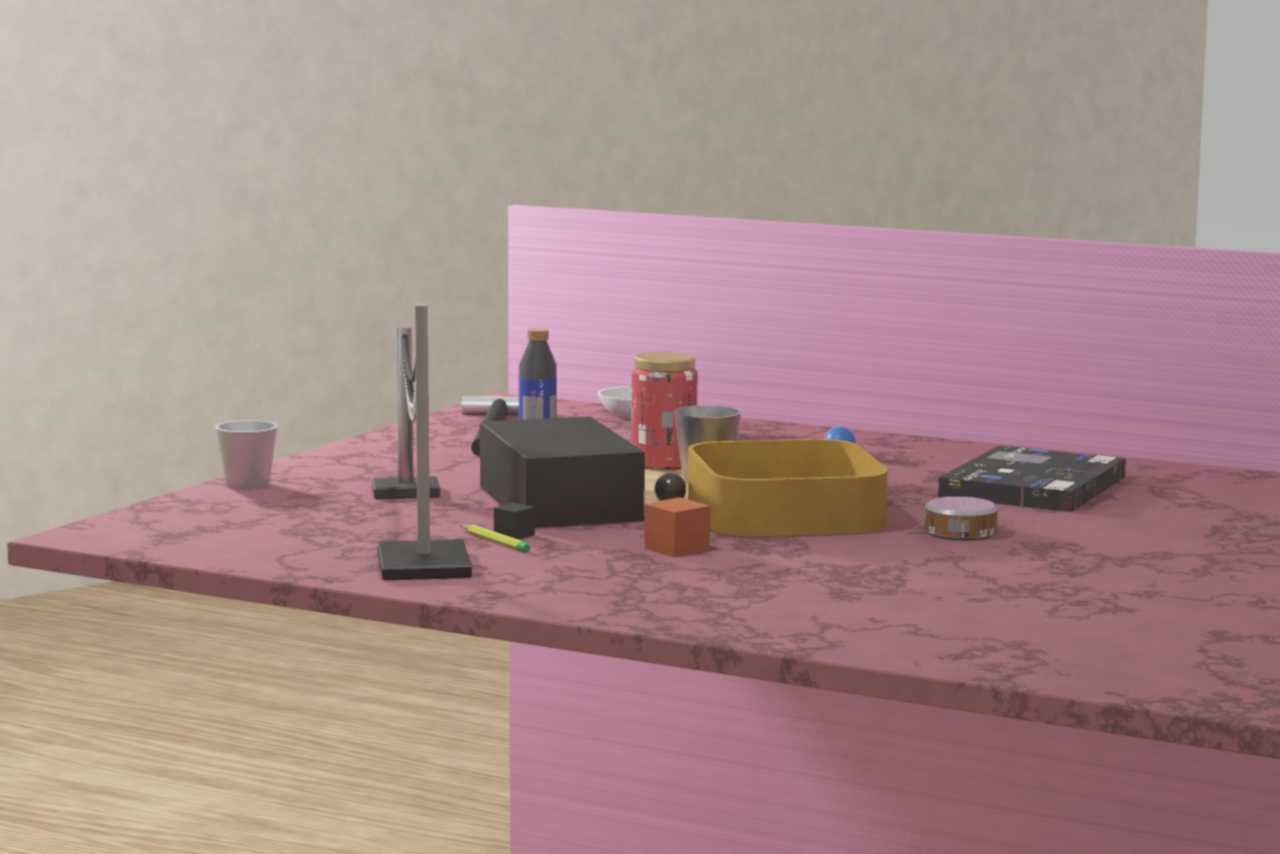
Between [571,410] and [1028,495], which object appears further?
[571,410]

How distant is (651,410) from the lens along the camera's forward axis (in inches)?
127.13

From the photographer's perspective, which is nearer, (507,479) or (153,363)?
(507,479)

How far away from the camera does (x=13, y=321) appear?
5570mm

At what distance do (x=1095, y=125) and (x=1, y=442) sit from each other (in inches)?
144.74

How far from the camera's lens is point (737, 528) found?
2.892 metres

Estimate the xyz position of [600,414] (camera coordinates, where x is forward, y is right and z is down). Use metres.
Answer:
(3.640, -0.058, -0.018)

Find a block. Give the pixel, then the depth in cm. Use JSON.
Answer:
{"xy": [677, 527], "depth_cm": 279.5}

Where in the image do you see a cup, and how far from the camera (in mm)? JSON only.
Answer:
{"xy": [247, 453], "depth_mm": 3109}

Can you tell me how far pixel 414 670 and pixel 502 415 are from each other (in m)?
1.704

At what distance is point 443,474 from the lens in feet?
10.577

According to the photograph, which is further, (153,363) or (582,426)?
(153,363)

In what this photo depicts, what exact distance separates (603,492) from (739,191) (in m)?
3.985

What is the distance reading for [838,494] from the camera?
2899mm

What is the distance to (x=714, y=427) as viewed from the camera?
3130mm

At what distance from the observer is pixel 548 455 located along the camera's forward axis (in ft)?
9.587

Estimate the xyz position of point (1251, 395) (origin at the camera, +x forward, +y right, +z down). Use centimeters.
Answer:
(333.6, 81.8, -4.2)

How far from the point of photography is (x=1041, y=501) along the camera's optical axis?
3051 millimetres

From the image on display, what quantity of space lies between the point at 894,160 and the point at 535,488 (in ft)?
14.594
